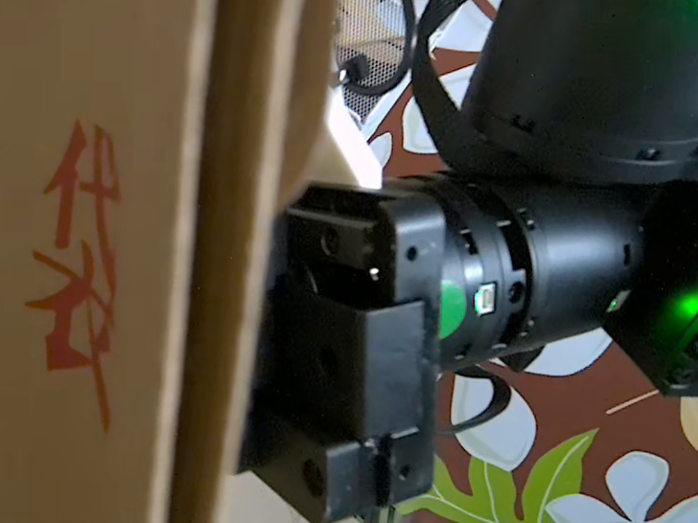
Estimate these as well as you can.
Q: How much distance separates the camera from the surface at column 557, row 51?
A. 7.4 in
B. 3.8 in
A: A
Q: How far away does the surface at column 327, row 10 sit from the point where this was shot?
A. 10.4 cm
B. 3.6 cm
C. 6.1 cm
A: C
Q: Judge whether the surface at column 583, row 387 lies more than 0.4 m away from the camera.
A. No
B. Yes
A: B
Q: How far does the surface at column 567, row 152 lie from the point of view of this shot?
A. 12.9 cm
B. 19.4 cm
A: B
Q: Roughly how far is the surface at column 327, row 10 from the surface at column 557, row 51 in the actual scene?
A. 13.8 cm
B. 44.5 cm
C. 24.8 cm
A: A
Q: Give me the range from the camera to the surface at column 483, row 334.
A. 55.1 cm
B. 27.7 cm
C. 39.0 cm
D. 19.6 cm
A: D
